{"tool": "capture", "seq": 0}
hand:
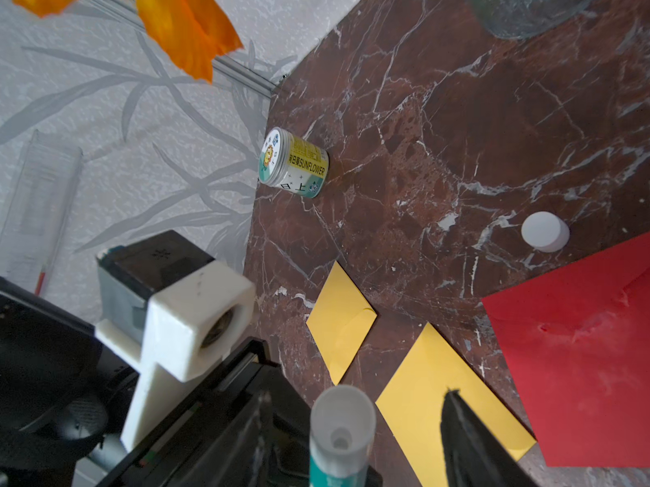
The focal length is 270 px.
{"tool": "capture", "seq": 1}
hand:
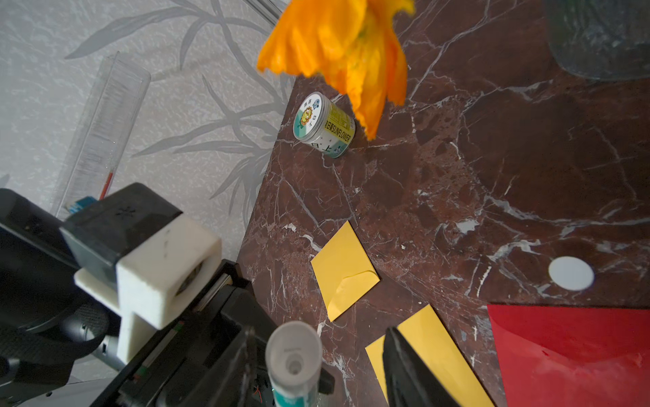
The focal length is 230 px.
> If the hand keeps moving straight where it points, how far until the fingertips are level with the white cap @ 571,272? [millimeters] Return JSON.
{"result_mm": 76}
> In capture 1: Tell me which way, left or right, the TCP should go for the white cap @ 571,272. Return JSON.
{"result": "right"}
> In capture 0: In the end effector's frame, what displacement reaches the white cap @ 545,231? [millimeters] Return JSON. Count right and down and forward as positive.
{"right_mm": 129, "down_mm": -12, "forward_mm": 110}
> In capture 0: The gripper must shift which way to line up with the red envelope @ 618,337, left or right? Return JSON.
{"result": "right"}
